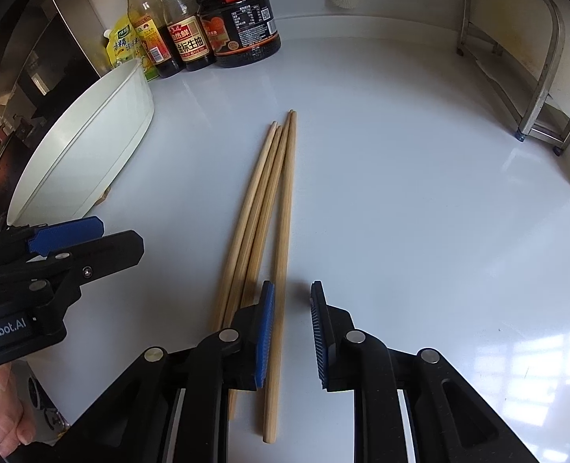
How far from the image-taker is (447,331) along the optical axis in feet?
0.33

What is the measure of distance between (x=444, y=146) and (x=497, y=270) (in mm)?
105

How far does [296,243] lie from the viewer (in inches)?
5.64

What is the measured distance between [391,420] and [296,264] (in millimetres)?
101

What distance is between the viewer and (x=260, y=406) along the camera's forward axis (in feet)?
0.34

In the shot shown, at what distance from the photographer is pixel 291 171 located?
0.16m

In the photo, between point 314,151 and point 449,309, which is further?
point 314,151

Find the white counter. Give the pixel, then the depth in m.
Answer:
(409, 202), 0.140 m

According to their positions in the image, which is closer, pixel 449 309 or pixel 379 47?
pixel 449 309

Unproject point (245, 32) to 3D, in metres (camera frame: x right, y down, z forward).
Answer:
(-0.053, -0.257, 0.232)

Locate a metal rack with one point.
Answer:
[527,64]

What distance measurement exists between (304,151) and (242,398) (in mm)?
170

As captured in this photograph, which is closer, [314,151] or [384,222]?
[384,222]

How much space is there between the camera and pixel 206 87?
0.882 ft

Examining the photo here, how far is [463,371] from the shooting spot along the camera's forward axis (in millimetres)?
88

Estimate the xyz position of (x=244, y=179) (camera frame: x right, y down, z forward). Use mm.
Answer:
(-30, -38, 175)

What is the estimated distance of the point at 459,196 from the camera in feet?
0.44

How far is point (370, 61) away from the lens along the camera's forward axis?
0.23 m

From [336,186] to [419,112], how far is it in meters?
0.12
